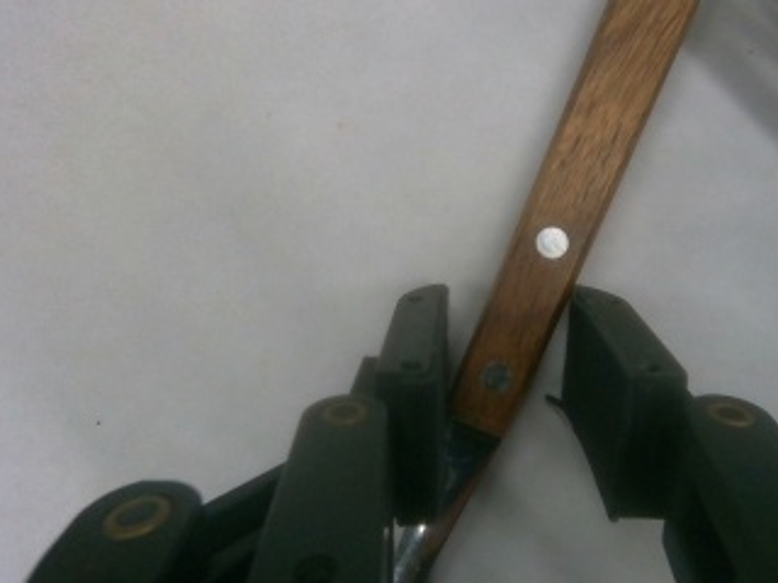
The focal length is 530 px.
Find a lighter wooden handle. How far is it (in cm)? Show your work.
Location: (643, 25)
Edges: (532, 192), (599, 221)
Size in pixels = sqrt((599 - 532)^2 + (221 - 192)^2) = 73 px
Real size: about 1.4 cm
Distance = focal length * real size / size in pixels = 530 * 1.4 / 73 = 10.2 cm
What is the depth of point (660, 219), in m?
0.110
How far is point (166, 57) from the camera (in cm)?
11.2
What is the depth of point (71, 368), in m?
0.115
